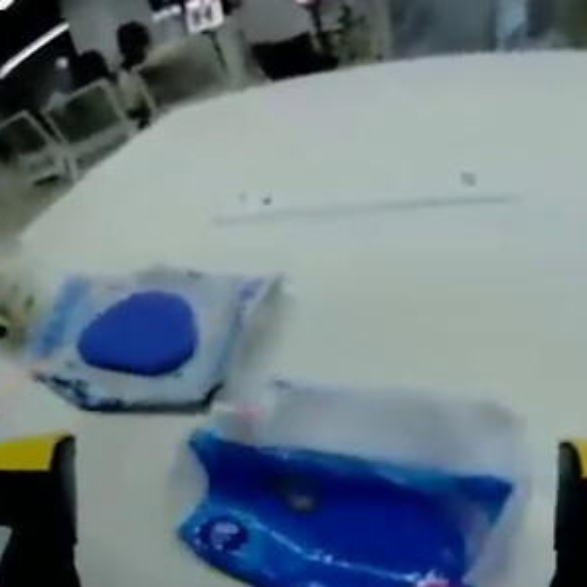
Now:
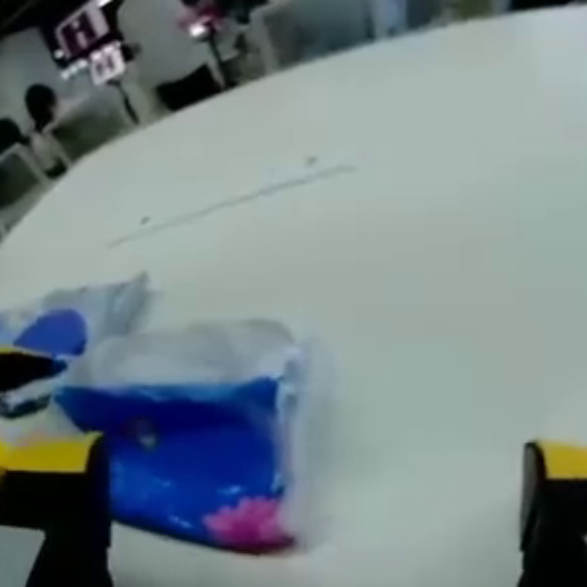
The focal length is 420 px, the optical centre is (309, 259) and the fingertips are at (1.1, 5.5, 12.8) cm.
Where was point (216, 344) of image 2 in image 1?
[425, 422]
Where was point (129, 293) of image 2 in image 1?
[263, 296]
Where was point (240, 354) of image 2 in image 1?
[456, 439]
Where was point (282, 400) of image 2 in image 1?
[502, 499]
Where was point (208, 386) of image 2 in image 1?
[410, 468]
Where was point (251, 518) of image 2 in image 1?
out of view
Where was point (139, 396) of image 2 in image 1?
[315, 464]
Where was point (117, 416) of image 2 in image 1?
[267, 471]
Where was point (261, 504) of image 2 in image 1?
out of view
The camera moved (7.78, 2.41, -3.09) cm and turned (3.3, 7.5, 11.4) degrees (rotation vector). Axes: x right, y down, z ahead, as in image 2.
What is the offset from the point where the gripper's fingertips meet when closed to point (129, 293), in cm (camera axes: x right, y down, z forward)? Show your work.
Match in image 1: (263, 296)
Lens distortion: too large to triangulate
Depth ≈ 29.8 cm
Right of the camera ≈ -13.7 cm
Down from the camera ≈ 2.6 cm
Offset = (right, down, depth) - fingertips = (-13.7, 2.6, 29.8) - (1.1, 5.5, 12.8) = (-14.8, -2.9, 17.0) cm
Would the fingertips close on that exact spot? no
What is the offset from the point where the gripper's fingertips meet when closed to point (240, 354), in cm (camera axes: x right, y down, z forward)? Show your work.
Match in image 1: (456, 439)
Lens distortion: too large to triangulate
Depth ≈ 17.4 cm
Right of the camera ≈ -3.0 cm
Down from the camera ≈ 4.1 cm
Offset = (right, down, depth) - fingertips = (-3.0, 4.1, 17.4) - (1.1, 5.5, 12.8) = (-4.1, -1.4, 4.6) cm
Would the fingertips close on that exact spot? no
